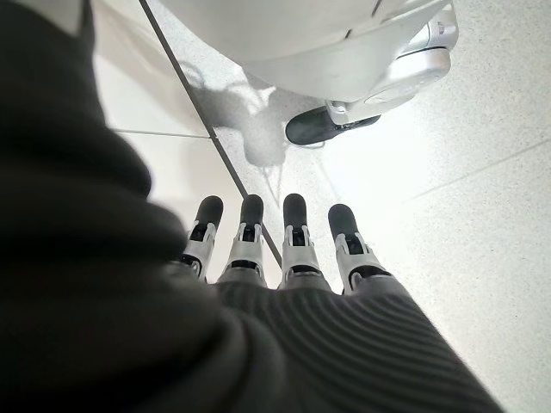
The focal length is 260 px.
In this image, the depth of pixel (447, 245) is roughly 477 millimeters.
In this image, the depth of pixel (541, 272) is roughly 449 millimeters.
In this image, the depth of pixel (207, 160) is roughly 420 millimeters.
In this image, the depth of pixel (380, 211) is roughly 491 millimeters.
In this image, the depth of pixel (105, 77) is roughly 298 millimeters.
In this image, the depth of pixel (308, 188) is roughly 523 millimeters.
